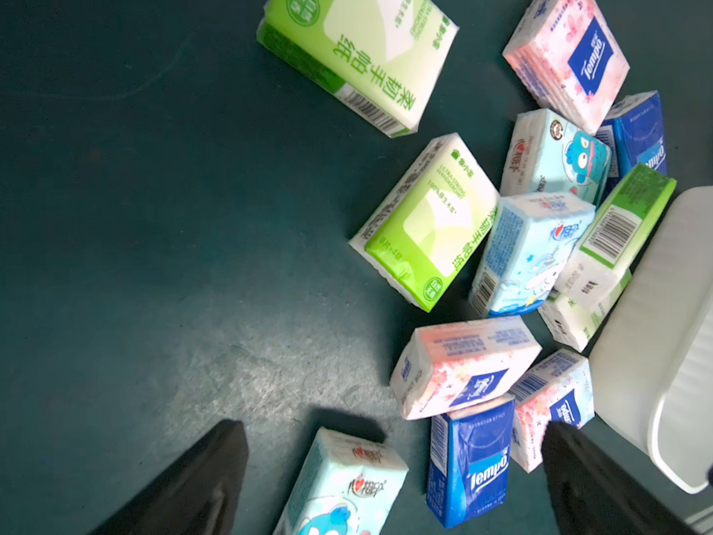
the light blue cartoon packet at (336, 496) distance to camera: 0.17 m
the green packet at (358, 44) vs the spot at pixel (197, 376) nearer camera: The green packet at (358, 44)
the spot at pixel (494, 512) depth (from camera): 0.26 m
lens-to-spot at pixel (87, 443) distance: 0.16 m
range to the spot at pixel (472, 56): 0.18 m
